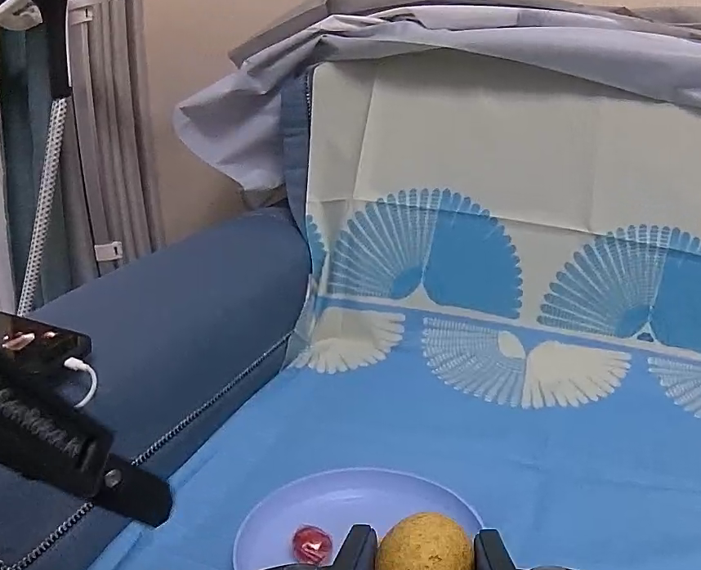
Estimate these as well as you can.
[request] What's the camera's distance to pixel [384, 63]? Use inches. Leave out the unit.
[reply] 33
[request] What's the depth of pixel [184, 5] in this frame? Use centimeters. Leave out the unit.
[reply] 111
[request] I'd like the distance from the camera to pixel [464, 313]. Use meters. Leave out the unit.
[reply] 0.82
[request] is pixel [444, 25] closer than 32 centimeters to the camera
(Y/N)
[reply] N.
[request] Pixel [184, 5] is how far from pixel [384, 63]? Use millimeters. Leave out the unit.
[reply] 540
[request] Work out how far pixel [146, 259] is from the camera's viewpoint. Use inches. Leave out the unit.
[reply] 29
